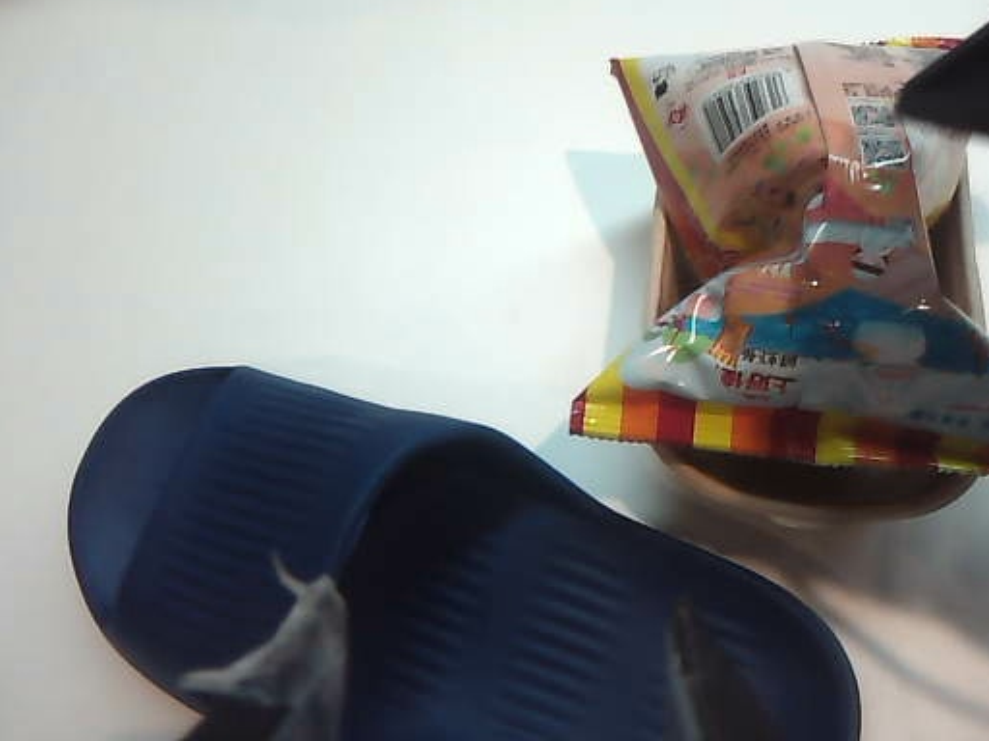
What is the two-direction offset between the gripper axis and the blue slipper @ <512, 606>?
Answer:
0.016 meters left and 0.153 meters down.
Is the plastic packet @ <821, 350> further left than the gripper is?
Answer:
No.
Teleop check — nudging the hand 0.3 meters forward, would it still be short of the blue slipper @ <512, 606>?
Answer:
No.
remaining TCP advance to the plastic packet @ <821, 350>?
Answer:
0.136 meters.
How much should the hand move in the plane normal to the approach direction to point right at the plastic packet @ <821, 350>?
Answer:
0.072 meters right and 0.053 meters down.
